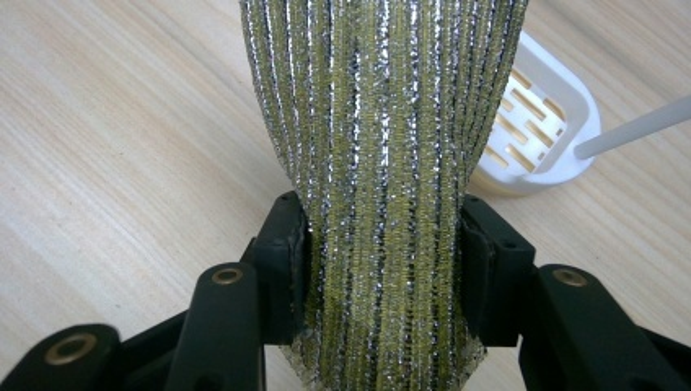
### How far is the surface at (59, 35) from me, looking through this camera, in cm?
Around 18 centimeters.

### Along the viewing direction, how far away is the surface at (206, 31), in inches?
Around 7 inches.

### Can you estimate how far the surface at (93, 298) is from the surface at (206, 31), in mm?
Around 141 millimeters.

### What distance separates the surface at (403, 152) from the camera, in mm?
Around 74 millimeters.

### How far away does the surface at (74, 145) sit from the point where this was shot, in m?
Around 0.17 meters.

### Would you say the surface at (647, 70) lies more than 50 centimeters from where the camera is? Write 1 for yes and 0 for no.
0

